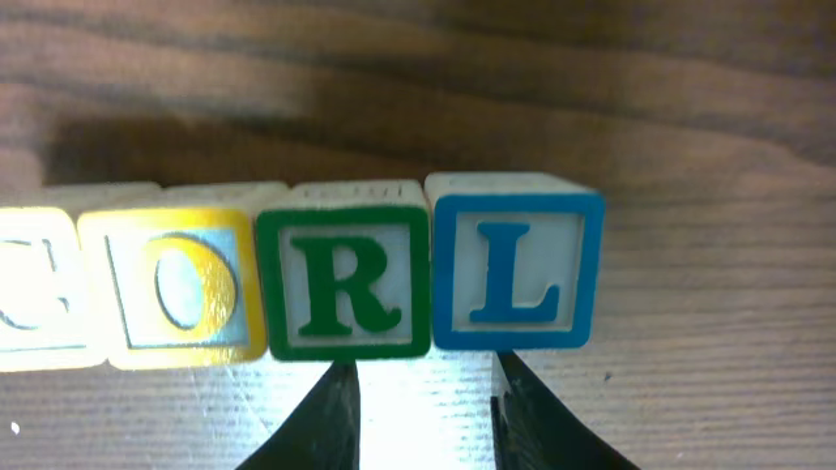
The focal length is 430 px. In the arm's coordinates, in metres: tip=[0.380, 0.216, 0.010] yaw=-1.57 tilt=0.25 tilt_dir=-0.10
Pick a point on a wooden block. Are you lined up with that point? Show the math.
Wooden block: at (517, 219)
Going straight down, the gripper lands at: (411, 351)
Offset right in the picture ≈ 0.018 m
Offset up in the picture ≈ 0.041 m
Picture right, in the arm's axes = (cos(yaw), sin(yaw)) = (cos(-1.57), sin(-1.57)) = (0.001, -1.000)
Picture up, in the arm's axes = (-sin(yaw), cos(yaw)) = (1.000, 0.001)
Move = offset right × picture right + offset up × picture up = 0.018 × (0.001, -1.000) + 0.041 × (1.000, 0.001) = (0.041, -0.018) m
Target = tip + move = (0.380, 0.216) + (0.041, -0.018) = (0.421, 0.198) m
Length of the move = √(0.041² + (-0.018)²) = 0.045 m
Lined up (within 0.02 m)? 0.045 ≥ 0.02, so no
